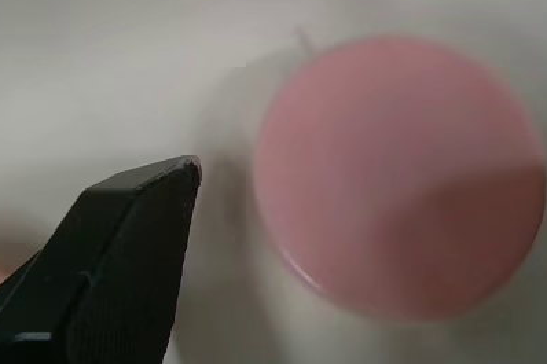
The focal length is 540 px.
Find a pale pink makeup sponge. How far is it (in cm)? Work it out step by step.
Position in the image: (399, 160)
Edges: (254, 178), (544, 178)
Size in pixels = 544 - 254 = 290 px
Physical size ~ 5.2 cm
Distance from the camera = focal length * physical size / size in pixels = 540 * 5.2 / 290 = 9.7 cm
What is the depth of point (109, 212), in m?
0.07
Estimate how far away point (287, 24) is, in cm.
12.8
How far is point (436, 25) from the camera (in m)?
0.13
